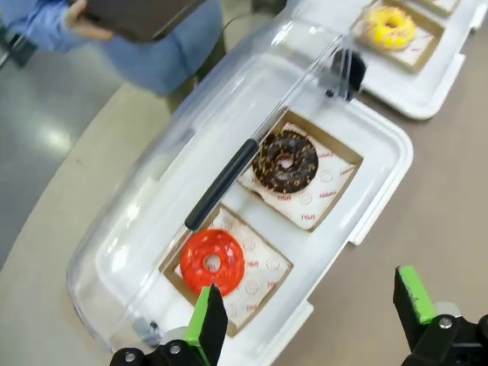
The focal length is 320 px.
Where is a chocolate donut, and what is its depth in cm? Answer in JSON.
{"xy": [288, 146], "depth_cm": 44.3}
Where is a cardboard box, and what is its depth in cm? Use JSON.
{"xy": [425, 24], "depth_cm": 49.2}
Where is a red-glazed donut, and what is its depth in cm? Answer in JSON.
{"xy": [210, 242], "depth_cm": 41.8}
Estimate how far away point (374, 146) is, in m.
0.45
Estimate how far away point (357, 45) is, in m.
0.50
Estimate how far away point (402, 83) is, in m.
0.48
